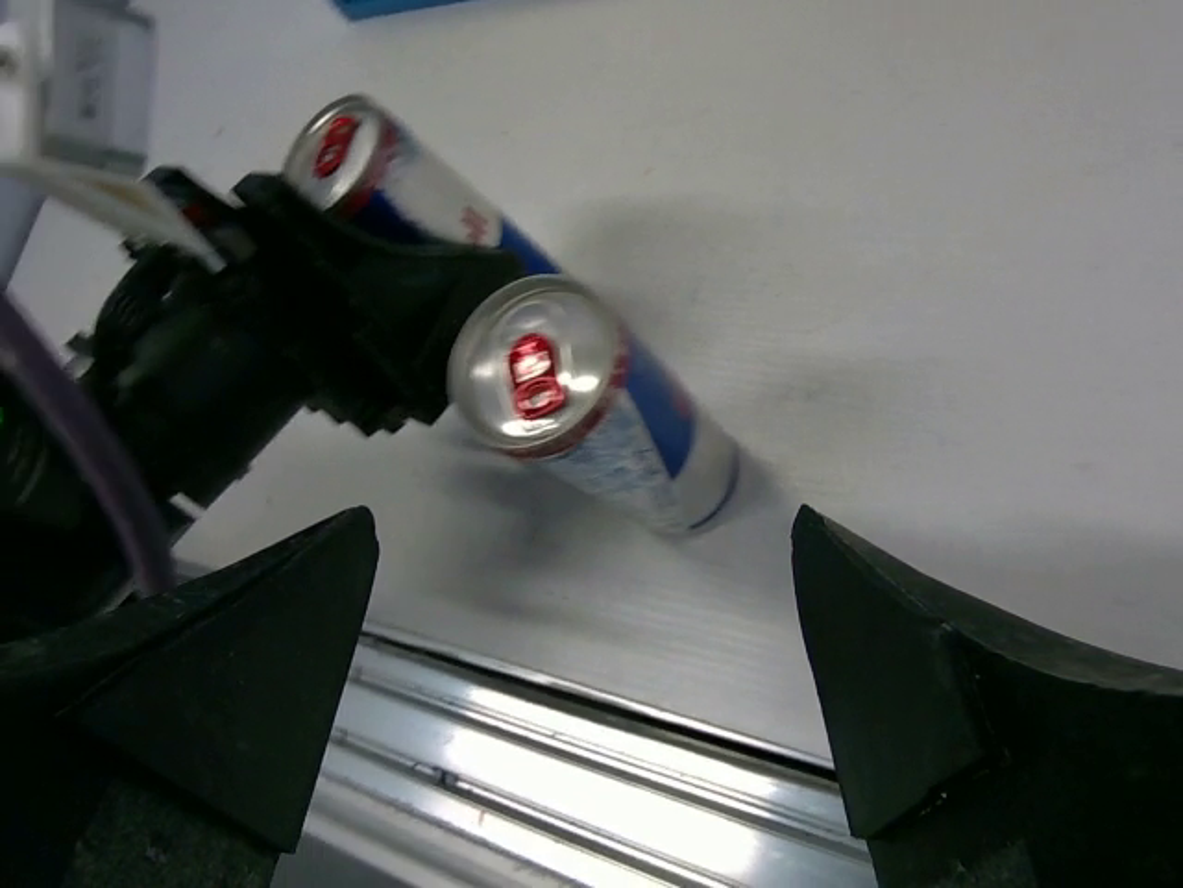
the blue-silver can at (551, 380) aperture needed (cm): 5
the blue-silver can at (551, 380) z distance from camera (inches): 8
